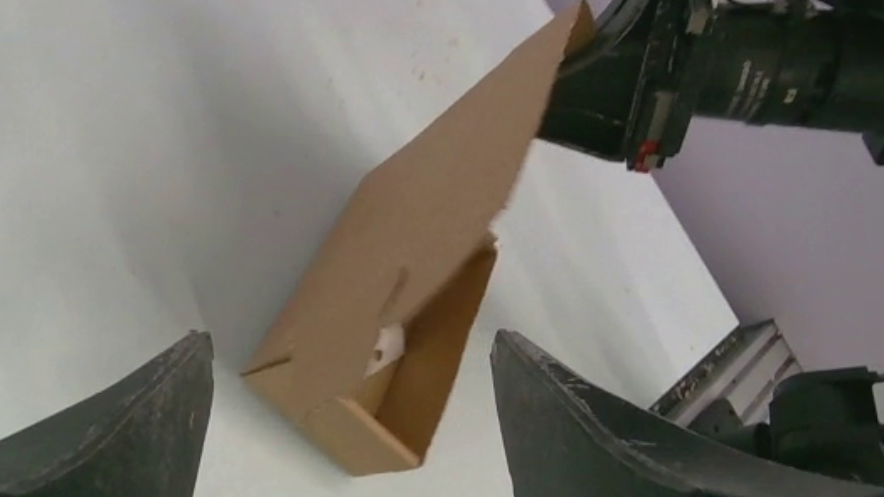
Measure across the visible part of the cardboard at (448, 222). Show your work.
Actual span ≈ 26.5 cm
Endpoints: (317, 445), (577, 6)
Span in the image = sqrt((577 - 317)^2 + (445 - 6)^2) = 510 px
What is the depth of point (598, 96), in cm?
34.2
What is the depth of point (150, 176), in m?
0.379
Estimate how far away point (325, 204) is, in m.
0.447
